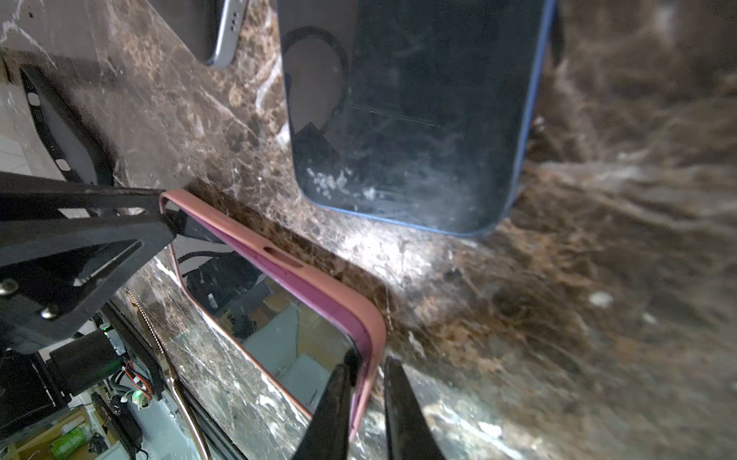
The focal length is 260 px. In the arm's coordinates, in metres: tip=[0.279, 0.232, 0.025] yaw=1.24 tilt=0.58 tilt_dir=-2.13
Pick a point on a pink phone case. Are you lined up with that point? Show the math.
Pink phone case: pixel (344, 307)
Spot straight below the gripper: (365, 375)
Error right in the image ≈ -0.010 m
Error up in the image ≈ 0.023 m
Image right, in the arm's axes = (cos(yaw), sin(yaw)) = (cos(1.24), sin(1.24)) = (0.325, 0.946)
Image up, in the arm's axes = (-sin(yaw), cos(yaw)) = (-0.946, 0.325)
Move = error right · image right + error up · image up = -0.010 · (0.325, 0.946) + 0.023 · (-0.946, 0.325) = (-0.025, -0.002) m
Target = tip + move = (0.279, 0.232) + (-0.025, -0.002) = (0.254, 0.230) m
Distance to move = √((-0.025)² + (-0.002)²) = 0.025 m
Lined up (within 0.02 m)? 0.025 ≥ 0.02, so no
